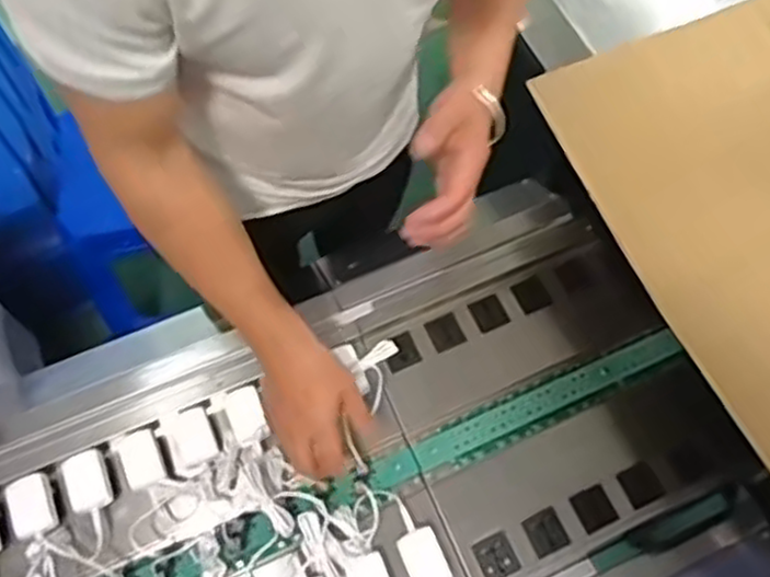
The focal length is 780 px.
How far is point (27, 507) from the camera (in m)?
0.816
